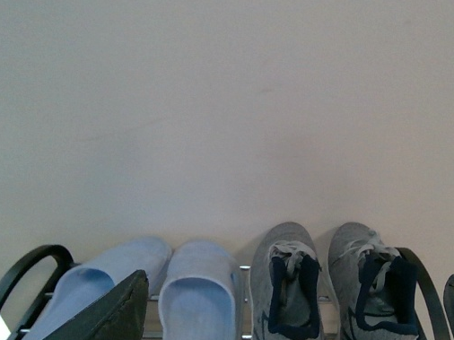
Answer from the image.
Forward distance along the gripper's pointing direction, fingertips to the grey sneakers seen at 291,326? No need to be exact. 15 cm.
